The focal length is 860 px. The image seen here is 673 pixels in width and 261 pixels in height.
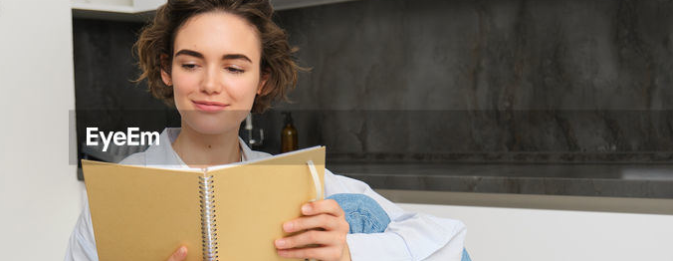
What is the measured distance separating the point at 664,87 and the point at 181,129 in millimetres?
1543

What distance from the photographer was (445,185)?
83.3 inches

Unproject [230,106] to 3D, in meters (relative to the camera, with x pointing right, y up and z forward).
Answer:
(-0.15, 0.04, 1.23)

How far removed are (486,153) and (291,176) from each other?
180 cm

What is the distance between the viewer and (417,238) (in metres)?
1.07

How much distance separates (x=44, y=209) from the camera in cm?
261

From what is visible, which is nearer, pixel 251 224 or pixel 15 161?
pixel 251 224

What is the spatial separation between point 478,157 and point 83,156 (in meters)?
1.34

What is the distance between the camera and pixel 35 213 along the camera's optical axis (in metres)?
2.58

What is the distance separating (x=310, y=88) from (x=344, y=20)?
284 millimetres

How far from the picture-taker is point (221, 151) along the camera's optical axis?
1312mm

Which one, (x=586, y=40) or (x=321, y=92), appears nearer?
(x=586, y=40)

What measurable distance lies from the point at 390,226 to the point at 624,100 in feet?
4.82

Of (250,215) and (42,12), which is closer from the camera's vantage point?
(250,215)

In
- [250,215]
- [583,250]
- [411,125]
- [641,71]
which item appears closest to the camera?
[250,215]

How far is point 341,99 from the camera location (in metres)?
3.03

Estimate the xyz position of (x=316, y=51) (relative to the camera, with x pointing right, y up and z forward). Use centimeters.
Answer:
(-7, 28, 308)

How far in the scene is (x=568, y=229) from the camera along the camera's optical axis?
1949mm

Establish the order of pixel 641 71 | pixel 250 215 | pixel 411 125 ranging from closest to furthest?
pixel 250 215, pixel 641 71, pixel 411 125

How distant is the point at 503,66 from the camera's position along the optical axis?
264 centimetres

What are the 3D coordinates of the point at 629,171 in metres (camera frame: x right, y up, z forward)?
(0.68, -0.10, 2.07)

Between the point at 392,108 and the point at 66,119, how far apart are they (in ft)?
3.50

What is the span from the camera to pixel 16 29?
2537mm
